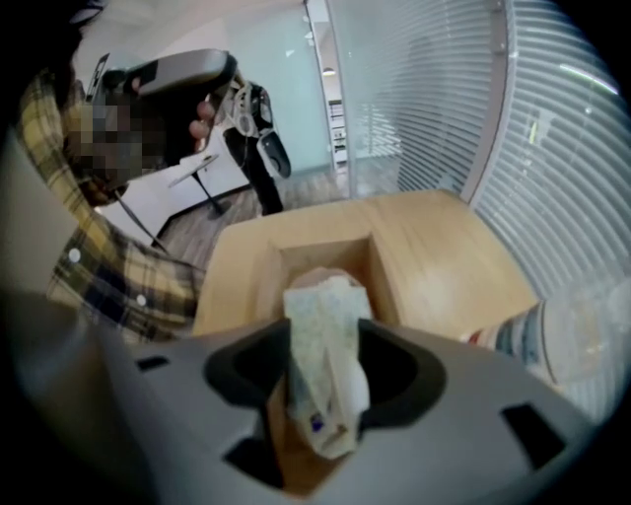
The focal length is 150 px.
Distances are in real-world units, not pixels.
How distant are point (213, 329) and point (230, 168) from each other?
289.6 centimetres

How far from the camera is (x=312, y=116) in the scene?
62.97 inches

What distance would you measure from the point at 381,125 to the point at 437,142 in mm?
367

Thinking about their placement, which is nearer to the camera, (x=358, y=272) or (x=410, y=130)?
(x=358, y=272)

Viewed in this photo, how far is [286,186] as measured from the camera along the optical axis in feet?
7.321

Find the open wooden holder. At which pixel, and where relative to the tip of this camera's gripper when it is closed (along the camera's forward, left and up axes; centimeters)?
(384,282), offset (1.6, -6.5, 2.4)

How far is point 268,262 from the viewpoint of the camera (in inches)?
6.27

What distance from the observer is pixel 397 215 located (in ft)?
0.903

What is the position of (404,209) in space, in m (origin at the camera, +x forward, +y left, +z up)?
(0.284, -0.185, 0.084)

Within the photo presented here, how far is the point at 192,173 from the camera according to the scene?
4.565 feet

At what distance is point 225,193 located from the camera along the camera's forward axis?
8.184 ft

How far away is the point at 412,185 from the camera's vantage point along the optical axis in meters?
0.498

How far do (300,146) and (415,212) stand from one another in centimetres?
226.7

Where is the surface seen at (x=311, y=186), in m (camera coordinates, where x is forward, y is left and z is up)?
(2.095, 0.095, 0.917)

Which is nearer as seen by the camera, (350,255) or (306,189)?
(350,255)

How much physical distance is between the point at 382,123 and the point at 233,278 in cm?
83.5

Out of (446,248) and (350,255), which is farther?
(446,248)

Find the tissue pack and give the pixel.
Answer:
[324, 368]

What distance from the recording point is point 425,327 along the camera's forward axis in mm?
148
